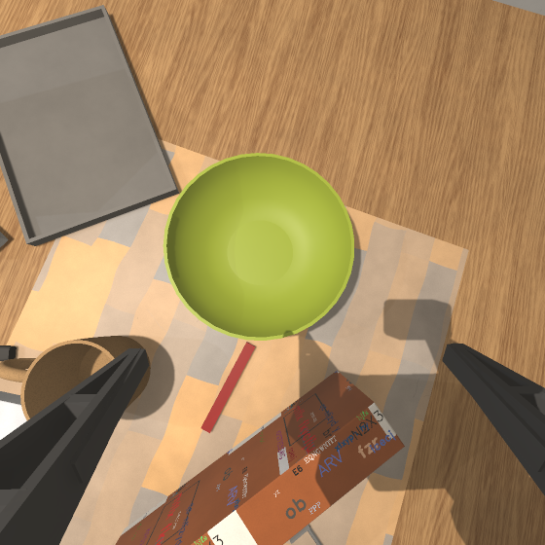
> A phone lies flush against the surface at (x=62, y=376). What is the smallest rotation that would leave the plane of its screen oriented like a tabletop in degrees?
86
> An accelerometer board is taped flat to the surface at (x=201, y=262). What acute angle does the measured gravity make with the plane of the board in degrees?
52
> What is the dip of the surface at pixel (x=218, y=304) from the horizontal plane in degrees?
46
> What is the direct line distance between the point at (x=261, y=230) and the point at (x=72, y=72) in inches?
11.0
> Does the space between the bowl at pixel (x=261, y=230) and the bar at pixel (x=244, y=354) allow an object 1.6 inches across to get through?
Nope
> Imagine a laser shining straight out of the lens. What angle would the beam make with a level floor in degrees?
83
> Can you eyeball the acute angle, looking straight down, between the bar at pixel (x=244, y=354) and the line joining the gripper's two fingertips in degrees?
61
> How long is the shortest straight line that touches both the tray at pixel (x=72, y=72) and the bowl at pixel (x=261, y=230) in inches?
1.4
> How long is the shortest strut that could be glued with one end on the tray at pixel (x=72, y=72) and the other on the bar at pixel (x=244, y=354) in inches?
7.0
